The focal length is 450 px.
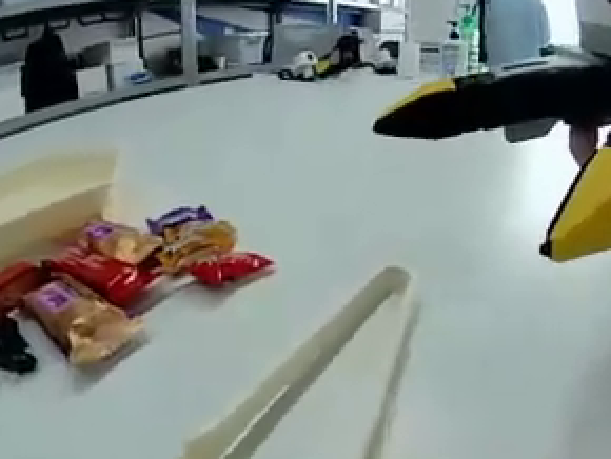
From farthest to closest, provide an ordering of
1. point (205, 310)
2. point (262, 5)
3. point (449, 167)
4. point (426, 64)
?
point (262, 5), point (426, 64), point (449, 167), point (205, 310)

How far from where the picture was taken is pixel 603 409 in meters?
0.131

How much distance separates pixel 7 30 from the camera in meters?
1.954

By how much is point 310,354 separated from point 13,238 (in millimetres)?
213

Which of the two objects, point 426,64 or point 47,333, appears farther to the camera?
point 426,64

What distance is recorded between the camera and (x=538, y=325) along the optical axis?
18.3cm

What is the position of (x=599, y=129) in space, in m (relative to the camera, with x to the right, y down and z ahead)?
(0.157, -0.060, 0.199)

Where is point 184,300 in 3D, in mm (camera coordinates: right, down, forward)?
(-61, 34, 215)

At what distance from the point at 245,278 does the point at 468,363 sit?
122 millimetres

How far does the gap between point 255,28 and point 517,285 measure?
10.951 ft

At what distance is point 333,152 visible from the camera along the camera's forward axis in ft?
1.529

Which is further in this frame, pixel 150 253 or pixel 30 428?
pixel 150 253

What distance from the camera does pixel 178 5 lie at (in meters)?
2.549

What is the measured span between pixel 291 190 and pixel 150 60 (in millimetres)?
2624

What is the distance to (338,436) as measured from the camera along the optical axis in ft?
0.441

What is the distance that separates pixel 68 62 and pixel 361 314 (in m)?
2.536

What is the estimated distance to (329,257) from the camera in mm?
251

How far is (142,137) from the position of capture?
618 mm

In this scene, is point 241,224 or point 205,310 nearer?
point 205,310

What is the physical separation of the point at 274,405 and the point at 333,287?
0.273ft

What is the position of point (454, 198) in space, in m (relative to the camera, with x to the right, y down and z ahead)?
(0.116, -0.026, 0.337)

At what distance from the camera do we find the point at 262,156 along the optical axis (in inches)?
18.29

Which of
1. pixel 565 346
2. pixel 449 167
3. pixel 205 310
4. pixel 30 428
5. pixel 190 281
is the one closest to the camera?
pixel 30 428
